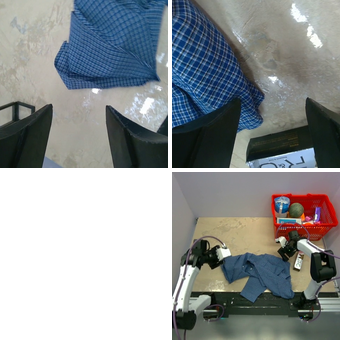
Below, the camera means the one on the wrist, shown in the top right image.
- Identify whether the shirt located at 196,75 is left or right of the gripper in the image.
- left
